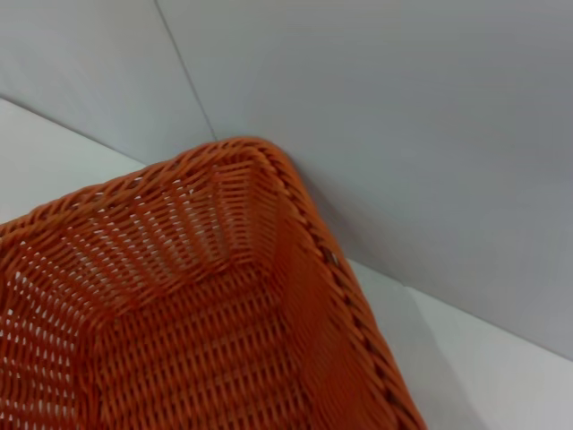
<question>Do you have the basket in sight? Return a boolean.</question>
<answer>True</answer>
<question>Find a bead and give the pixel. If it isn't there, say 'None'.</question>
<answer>None</answer>
<question>Give me the range from the camera to pixel x=269, y=403.</question>
<answer>Around 31.0 cm</answer>
